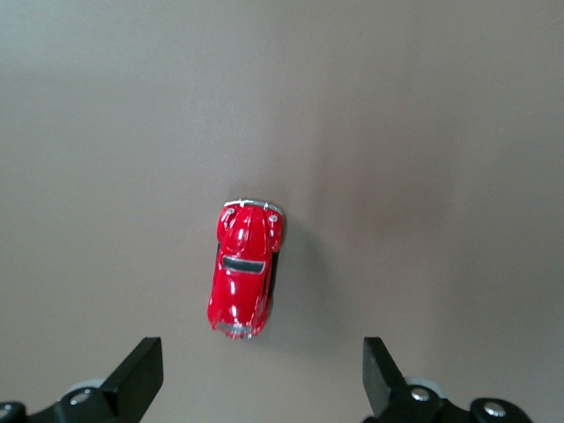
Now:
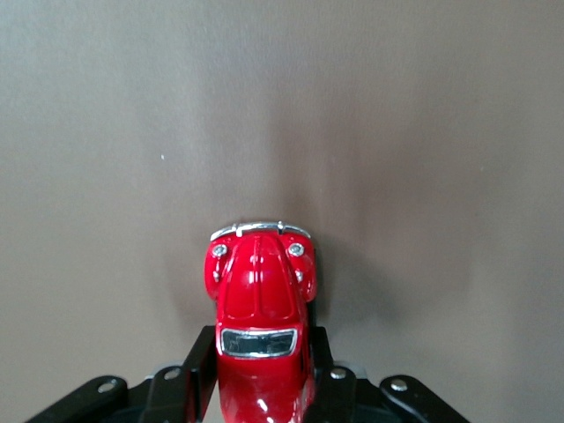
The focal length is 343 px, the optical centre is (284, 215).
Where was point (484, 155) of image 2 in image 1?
[331, 351]
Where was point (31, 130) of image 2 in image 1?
[109, 300]
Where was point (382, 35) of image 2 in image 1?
[289, 293]
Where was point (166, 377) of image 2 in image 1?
on the gripper
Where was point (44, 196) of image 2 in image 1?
[106, 331]
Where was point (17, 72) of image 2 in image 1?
[111, 274]
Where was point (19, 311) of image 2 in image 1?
[72, 385]
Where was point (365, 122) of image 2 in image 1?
[276, 327]
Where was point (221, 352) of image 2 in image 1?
moved
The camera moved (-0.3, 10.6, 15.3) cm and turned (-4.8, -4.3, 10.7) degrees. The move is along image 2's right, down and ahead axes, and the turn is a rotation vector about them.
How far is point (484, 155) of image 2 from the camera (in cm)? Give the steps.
In image 1: (331, 351)
Lens distortion: small
Without the rotation = (331, 351) rotated by (4.8, 4.3, -10.7) degrees = (377, 308)
Shift in y = 308 - 155 = 153 px
Pixels from centre = 308 - 215 = 93 px
Depth = (focal length · move down - pixels from centre · move ahead) / shift = (343 · 10.6 - 93 · 15.3) / 153 = (3635.8 - 1422.9) / 153 = 2212.9 / 153 = 14.5 cm
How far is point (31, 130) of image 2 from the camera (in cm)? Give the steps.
In image 1: (109, 300)
Lens distortion: small
Without the rotation = (109, 300) rotated by (4.8, 4.3, -10.7) degrees = (158, 295)
Shift in y = 295 - 130 = 165 px
Pixels from centre = 295 - 215 = 80 px
Depth = (focal length · move down - pixels from centre · move ahead) / shift = (343 · 10.6 - 80 · 15.3) / 165 = (3635.8 - 1224) / 165 = 2411.8 / 165 = 14.6 cm
